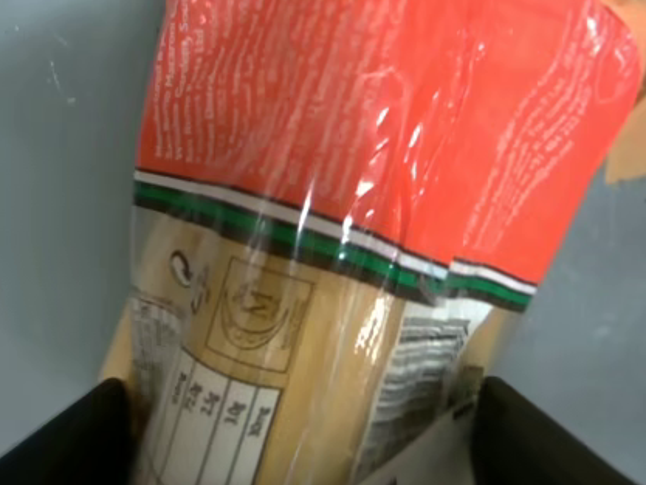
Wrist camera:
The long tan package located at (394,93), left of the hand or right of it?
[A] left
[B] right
B
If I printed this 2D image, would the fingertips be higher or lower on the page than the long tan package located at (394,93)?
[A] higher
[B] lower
B
